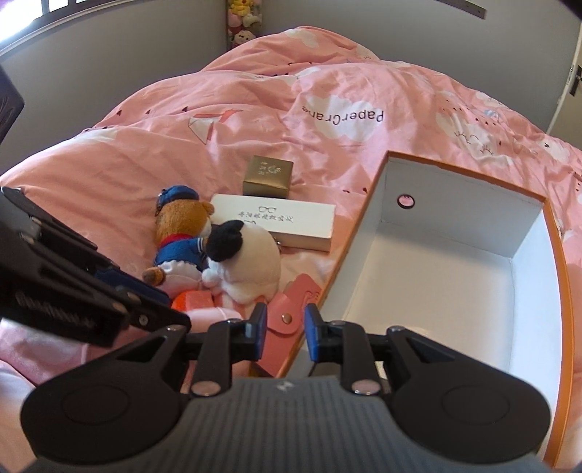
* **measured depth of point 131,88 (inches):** 46.7
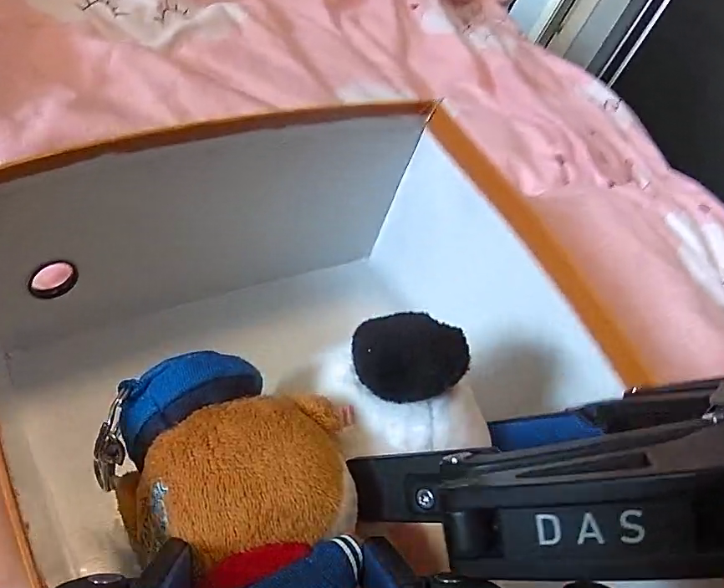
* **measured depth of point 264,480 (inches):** 5.7
